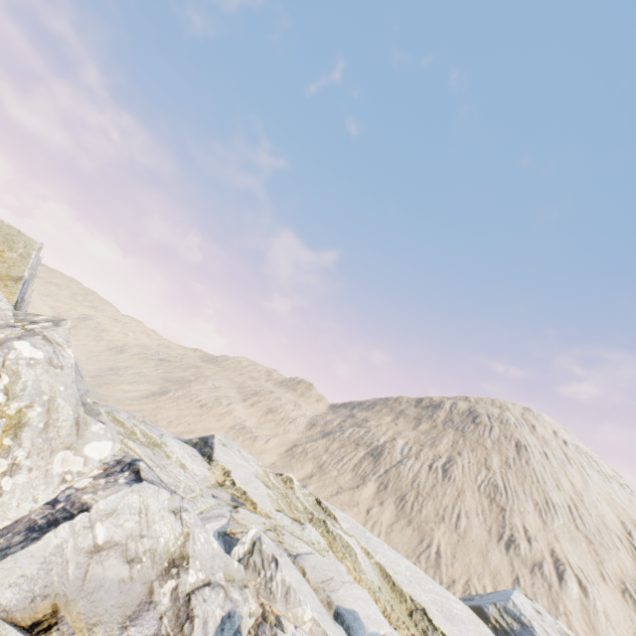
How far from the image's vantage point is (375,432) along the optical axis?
75938 millimetres

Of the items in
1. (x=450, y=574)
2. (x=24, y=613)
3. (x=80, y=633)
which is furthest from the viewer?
(x=450, y=574)

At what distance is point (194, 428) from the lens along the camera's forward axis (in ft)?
218

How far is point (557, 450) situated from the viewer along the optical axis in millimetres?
72812

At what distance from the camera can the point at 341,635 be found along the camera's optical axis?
1067 centimetres

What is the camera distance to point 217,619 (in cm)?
827

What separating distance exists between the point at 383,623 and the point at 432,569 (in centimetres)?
3725

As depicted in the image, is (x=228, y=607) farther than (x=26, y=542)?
Yes

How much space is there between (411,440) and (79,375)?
73299 millimetres

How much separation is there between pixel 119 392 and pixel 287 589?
83921 millimetres

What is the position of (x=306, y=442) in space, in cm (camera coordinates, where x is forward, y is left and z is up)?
(7369, 265, -2890)

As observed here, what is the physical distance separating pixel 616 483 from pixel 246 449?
268 feet

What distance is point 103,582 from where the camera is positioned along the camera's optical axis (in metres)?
7.26

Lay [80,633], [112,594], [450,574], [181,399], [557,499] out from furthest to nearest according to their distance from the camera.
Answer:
[181,399]
[557,499]
[450,574]
[112,594]
[80,633]

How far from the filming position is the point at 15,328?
9.04 metres

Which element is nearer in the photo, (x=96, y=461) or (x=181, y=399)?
(x=96, y=461)

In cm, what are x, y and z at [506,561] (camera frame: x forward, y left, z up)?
(4331, -2565, -3323)

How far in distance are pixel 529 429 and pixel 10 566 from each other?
94808 millimetres

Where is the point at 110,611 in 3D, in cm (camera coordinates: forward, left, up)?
(711, 463, -657)

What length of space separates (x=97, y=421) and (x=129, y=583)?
411cm

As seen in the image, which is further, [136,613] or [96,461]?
[96,461]

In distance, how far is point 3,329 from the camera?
8.76 meters

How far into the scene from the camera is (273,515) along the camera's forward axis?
16844 millimetres
